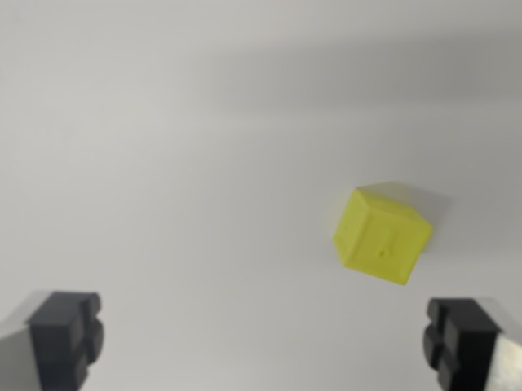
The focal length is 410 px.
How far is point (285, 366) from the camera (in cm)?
42.3
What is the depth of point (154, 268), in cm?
38.6
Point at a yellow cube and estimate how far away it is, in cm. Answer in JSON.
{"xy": [382, 236], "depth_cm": 32.3}
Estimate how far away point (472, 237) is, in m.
0.381
